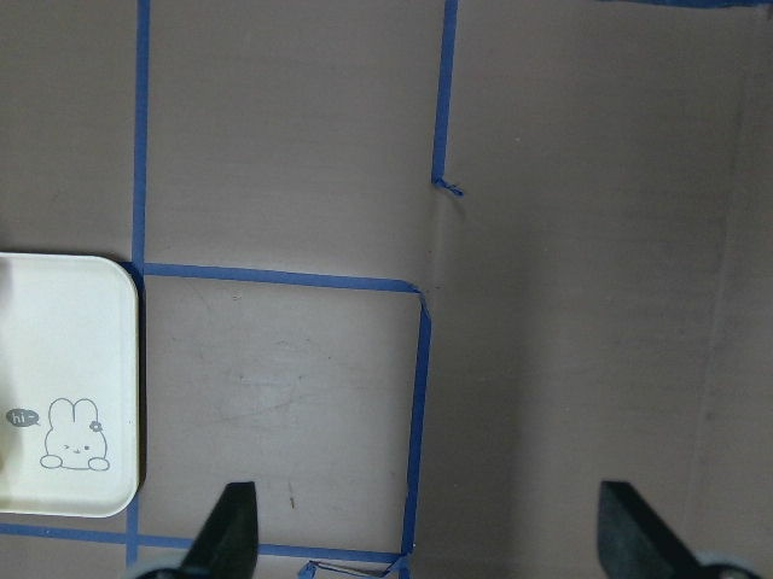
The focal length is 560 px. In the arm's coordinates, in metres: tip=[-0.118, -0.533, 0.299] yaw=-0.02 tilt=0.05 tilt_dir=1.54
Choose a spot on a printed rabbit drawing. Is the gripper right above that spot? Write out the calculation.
Printed rabbit drawing: at (76, 445)
Going straight down, the gripper lands at: (407, 336)
Offset right in the picture ≈ -0.285 m
Offset up in the picture ≈ -0.091 m
Picture right, in the arm's axes = (cos(yaw), sin(yaw)) = (cos(-0.02), sin(-0.02)) = (1.000, -0.020)
Picture up, in the arm's axes = (-sin(yaw), cos(yaw)) = (0.020, 1.000)
Move = offset right × picture right + offset up × picture up = -0.285 × (1.000, -0.020) + (-0.091) × (0.020, 1.000) = (-0.287, -0.085) m
Target = tip + move = (-0.118, -0.533) + (-0.287, -0.085) = (-0.405, -0.618) m
Length of the move = √((-0.287)² + (-0.085)²) = 0.299 m
Lined up (within 0.02 m)? 0.299 ≥ 0.02, so no
